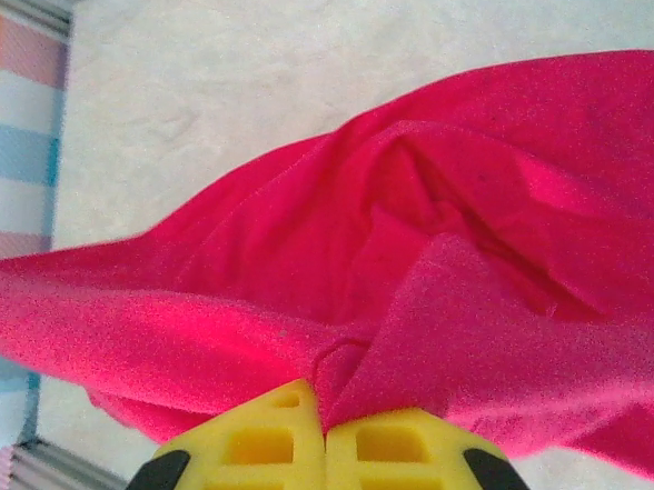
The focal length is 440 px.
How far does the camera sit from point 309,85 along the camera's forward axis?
444mm

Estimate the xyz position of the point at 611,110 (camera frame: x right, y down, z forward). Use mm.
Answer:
(195, -93, 301)

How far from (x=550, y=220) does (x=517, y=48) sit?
0.15 m

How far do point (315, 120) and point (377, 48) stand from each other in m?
0.09

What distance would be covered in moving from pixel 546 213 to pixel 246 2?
1.345ft

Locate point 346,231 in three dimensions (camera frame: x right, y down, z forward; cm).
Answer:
(1.6, -1.1, 36.2)

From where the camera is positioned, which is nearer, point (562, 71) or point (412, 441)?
point (412, 441)

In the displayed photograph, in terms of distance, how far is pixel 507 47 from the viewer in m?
0.35

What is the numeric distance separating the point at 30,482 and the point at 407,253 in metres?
0.72

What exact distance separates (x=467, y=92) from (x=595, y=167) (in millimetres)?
115

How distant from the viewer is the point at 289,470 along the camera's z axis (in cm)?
6.0

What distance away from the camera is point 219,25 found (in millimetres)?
520

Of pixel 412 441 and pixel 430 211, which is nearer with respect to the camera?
pixel 412 441

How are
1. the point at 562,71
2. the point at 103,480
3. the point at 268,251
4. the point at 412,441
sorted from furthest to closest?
the point at 103,480, the point at 268,251, the point at 562,71, the point at 412,441

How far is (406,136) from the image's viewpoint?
13.40 inches

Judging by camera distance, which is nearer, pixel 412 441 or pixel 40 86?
pixel 412 441

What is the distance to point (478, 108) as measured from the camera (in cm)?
34.5

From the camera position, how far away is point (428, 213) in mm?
326

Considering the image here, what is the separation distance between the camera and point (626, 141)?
0.955 feet

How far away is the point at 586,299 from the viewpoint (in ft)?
0.88

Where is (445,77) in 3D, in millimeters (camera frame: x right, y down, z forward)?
(101, -144, 372)

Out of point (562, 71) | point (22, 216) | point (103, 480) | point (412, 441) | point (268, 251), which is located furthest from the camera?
point (22, 216)

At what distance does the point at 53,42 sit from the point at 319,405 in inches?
36.08
